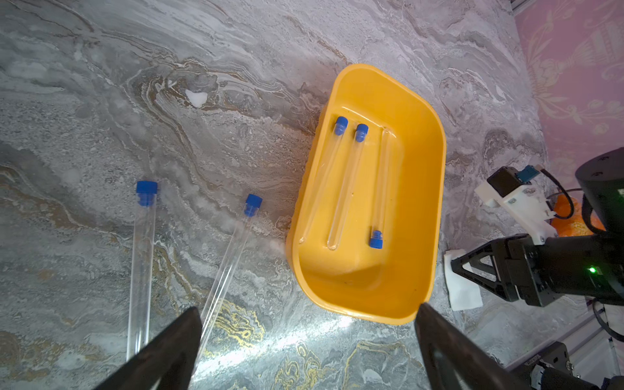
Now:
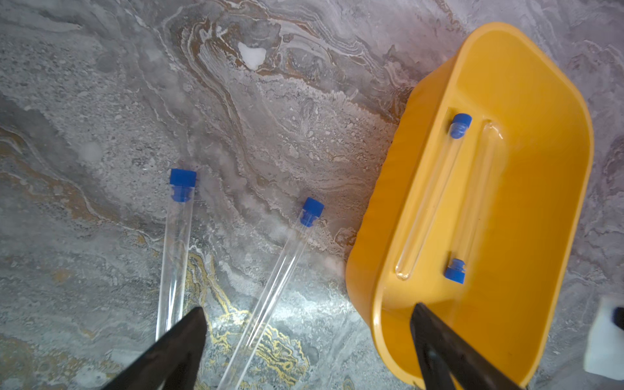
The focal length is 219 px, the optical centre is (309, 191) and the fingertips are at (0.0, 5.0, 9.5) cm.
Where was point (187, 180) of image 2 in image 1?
[150, 189]
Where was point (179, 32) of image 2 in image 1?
[140, 86]
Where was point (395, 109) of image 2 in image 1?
[312, 126]
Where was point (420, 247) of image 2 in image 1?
[344, 223]
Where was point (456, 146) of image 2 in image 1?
[360, 147]
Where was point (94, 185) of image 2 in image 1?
[74, 201]
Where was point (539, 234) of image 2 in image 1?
[423, 201]
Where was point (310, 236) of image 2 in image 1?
[255, 224]
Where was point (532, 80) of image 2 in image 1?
[396, 96]
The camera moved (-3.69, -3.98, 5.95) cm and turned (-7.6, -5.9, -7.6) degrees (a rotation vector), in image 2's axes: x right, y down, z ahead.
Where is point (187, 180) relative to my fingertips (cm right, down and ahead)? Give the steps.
Same point in image 1: (150, 189)
Lens distortion: small
Corrected for the turn = (150, 189) rotated by (7.6, 5.9, 7.6) degrees = (183, 142)
Parallax in y = 142 - 180 = -38 px
Pixels from centre = 142 - 191 = -49 px
Depth = (focal length * move down - pixels from centre * move ahead) / parallax = (219 * (-3.98) - (-49) * 5.95) / (-38) = (-871.62 - (-291.55)) / (-38) = -580.07 / (-38) = 15.3 cm
Right of the camera = (x - centre x) * depth / focal length = (187 - 309) * 15.3 / 219 = -8.5 cm
Down from the camera = (y - centre y) * depth / focal length = (180 - 191) * 15.3 / 219 = -0.8 cm
From the fingertips = (right, down, depth) - fingertips = (-8.5, -0.8, 15.3) - (0.0, 5.0, 9.5) = (-8.5, -5.8, 5.8) cm
Between the fingers? no
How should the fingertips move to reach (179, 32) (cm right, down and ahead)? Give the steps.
Same point in image 1: (140, 86)
Lens distortion: small
Corrected for the turn = (140, 86) rotated by (7.6, 5.9, 7.6) degrees = (179, 36)
Parallax in y = 36 - 32 = 4 px, too small to triangulate
Estimated depth: about 15.6 cm
Right of the camera: about -9.2 cm
Down from the camera: about -10.6 cm
From the fingertips = (right, down, depth) - fingertips = (-9.2, -10.6, 15.6) - (0.0, 5.0, 9.5) = (-9.2, -15.6, 6.1) cm
Between the fingers? no
